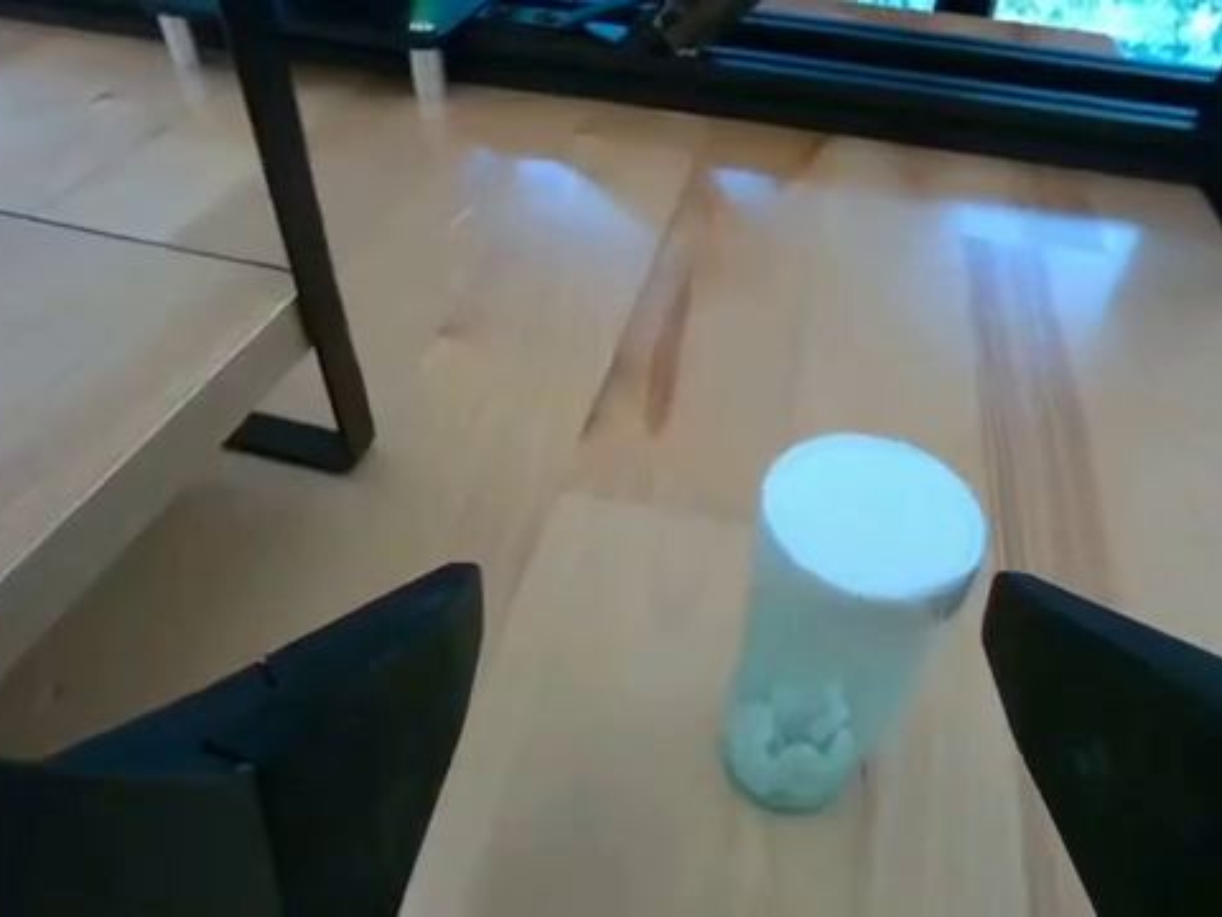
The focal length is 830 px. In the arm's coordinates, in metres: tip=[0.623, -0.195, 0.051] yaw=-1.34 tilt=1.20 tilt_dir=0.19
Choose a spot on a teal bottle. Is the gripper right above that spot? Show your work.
Teal bottle: at (851, 620)
Going straight down, the gripper lands at: (737, 609)
Gap right in the picture: about 0.011 m
Gap up in the picture: about -0.011 m
Picture right, in the arm's axes = (cos(yaw), sin(yaw)) = (cos(-1.34), sin(-1.34)) = (0.229, -0.973)
Picture up, in the arm's axes = (-sin(yaw), cos(yaw)) = (0.973, 0.229)
Move = gap right * picture right + gap up * picture up = 0.011 * (0.229, -0.973) + (-0.011) * (0.973, 0.229) = (-0.008, -0.013) m
Goal = tip + move = (0.623, -0.195) + (-0.008, -0.013) = (0.615, -0.208) m
Length of the move = sqrt((-0.008)^2 + (-0.013)^2) = 0.015 m
Lined up (within 0.02 m)? 0.015 < 0.02, so yes
